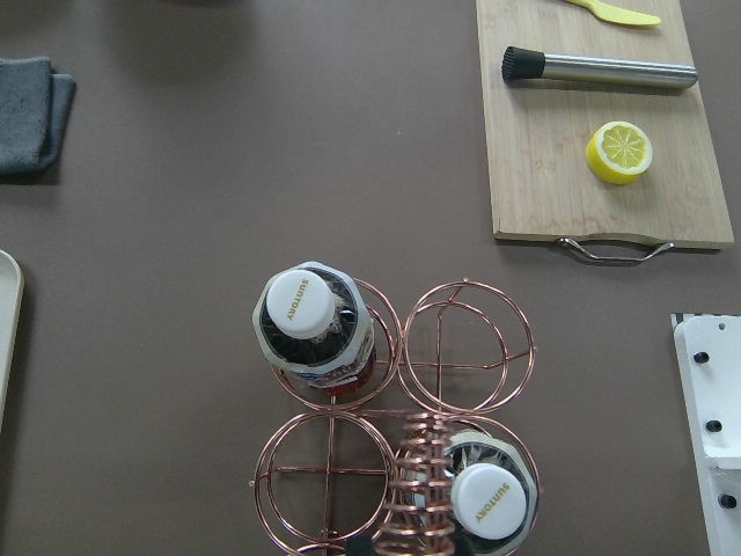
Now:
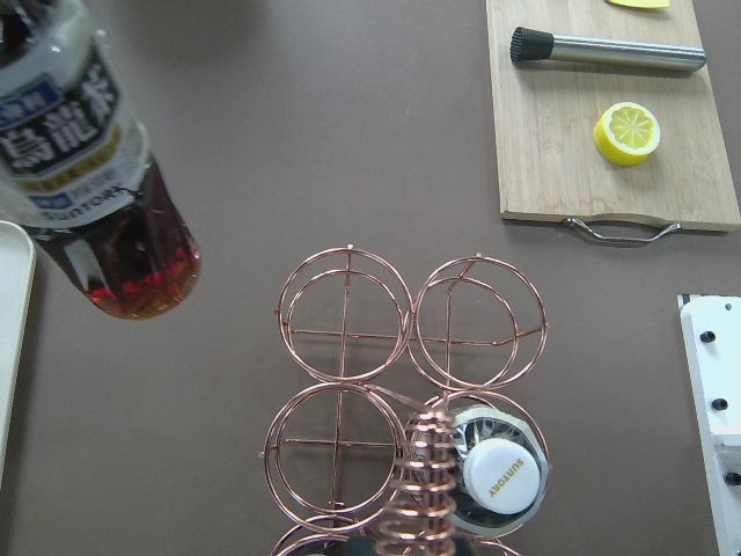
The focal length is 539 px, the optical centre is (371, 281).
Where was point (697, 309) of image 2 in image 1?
[691, 329]
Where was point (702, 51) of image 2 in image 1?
[693, 69]
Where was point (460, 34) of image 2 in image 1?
[451, 52]
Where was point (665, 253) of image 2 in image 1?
[658, 272]
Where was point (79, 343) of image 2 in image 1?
[67, 370]
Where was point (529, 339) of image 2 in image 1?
[518, 363]
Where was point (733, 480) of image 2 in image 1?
[728, 502]
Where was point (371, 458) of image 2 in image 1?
[363, 485]
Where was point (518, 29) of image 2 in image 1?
[509, 48]
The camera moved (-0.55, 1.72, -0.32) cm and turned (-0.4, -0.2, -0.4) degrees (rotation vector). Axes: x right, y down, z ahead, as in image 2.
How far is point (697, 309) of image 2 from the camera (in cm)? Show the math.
Same point in image 1: (691, 329)
Lens distortion: small
Without the rotation = (691, 329) rotated by (0.4, 0.2, 0.4) degrees = (693, 328)
Disparity in y = 328 - 309 = 19 px
Pixels from centre = 328 - 281 = 47 px
Depth = (focal length × move down - pixels from centre × move ahead) / disparity = (539 × 1.72 - 47 × (-0.32)) / 19 = (927.08 - (-15.04)) / 19 = 942.12 / 19 = 49.6 cm
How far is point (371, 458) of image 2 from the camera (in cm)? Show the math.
Same point in image 1: (363, 485)
Lens distortion: small
Without the rotation = (363, 485) rotated by (0.4, 0.2, 0.4) degrees = (363, 481)
Disparity in y = 481 - 458 = 23 px
Pixels from centre = 481 - 281 = 200 px
Depth = (focal length × move down - pixels from centre × move ahead) / disparity = (539 × 1.72 - 200 × (-0.32)) / 23 = (927.08 - (-64)) / 23 = 991.08 / 23 = 43.1 cm
